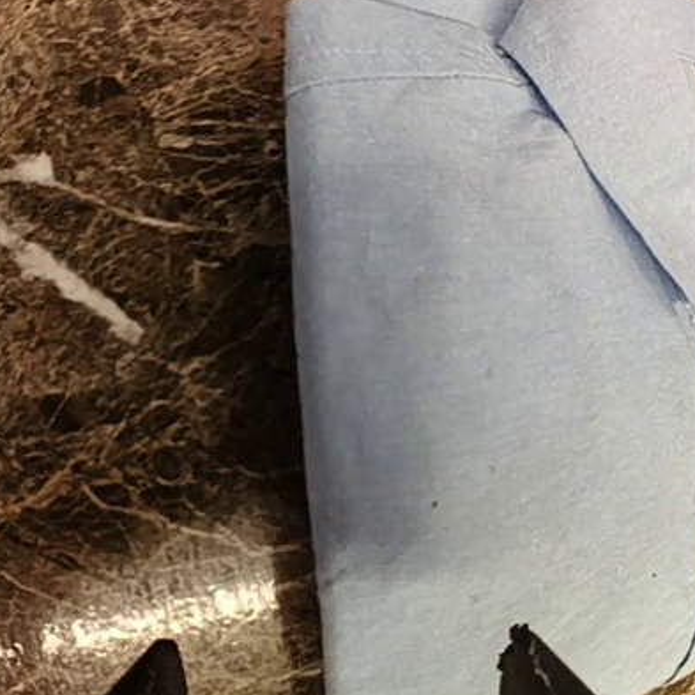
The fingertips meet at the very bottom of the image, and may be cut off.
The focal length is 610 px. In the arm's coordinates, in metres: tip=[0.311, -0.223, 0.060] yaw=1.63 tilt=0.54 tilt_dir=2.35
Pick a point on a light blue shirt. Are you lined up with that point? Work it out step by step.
Light blue shirt: at (580, 432)
Where the gripper would land: (261, 564)
Error right in the image ≈ 0.075 m
Error up in the image ≈ 0.028 m
Image right, in the arm's axes = (cos(yaw), sin(yaw)) = (cos(1.63), sin(1.63)) = (-0.059, 0.998)
Image up, in the arm's axes = (-sin(yaw), cos(yaw)) = (-0.998, -0.059)
Move = error right × image right + error up × image up = 0.075 × (-0.059, 0.998) + 0.028 × (-0.998, -0.059) = (-0.032, 0.073) m
Target = tip + move = (0.311, -0.223) + (-0.032, 0.073) = (0.279, -0.150) m
Length of the move = √((-0.032)² + 0.073²) = 0.080 m
Lined up (within 0.02 m)? 0.080 ≥ 0.02, so no
